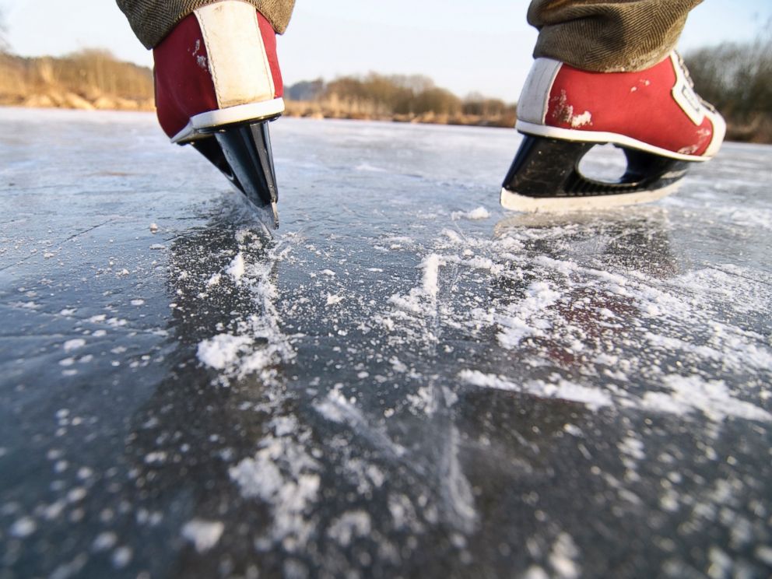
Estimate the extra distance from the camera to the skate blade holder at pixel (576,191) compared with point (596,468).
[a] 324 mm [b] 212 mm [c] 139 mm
a
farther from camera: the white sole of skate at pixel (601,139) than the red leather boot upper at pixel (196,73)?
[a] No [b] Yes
b
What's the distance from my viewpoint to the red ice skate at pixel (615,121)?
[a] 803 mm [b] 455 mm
b
